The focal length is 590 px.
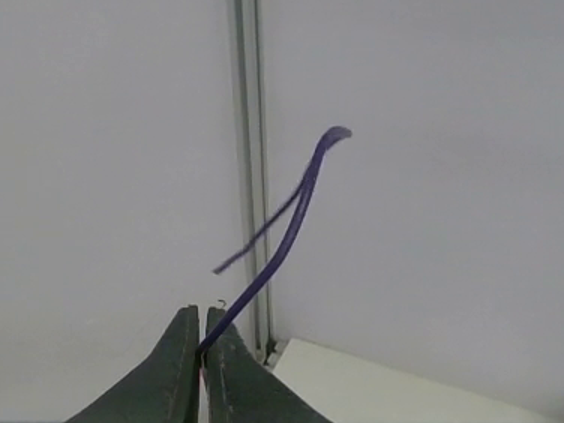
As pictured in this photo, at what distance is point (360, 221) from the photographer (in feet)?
2.600

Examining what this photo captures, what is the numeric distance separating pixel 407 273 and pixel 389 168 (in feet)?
0.526

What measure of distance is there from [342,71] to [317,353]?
0.469 metres

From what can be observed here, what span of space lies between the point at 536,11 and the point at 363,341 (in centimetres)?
51.9

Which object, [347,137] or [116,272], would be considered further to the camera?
[347,137]

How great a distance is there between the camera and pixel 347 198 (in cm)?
77.9

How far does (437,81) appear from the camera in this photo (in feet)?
2.148

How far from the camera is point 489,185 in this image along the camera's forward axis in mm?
696

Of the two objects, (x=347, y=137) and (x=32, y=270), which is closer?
(x=32, y=270)

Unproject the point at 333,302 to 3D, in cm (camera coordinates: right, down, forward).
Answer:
(7.2, 13.8, 89.6)

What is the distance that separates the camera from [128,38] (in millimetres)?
516

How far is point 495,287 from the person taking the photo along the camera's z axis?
770 mm

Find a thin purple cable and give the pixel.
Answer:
(275, 263)

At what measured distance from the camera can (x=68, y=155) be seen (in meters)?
0.471

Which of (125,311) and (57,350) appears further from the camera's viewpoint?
(125,311)

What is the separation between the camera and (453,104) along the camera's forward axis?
0.662 metres

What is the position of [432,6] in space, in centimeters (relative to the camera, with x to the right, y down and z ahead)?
(14.5, -20.0, 61.8)

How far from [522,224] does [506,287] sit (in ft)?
0.320
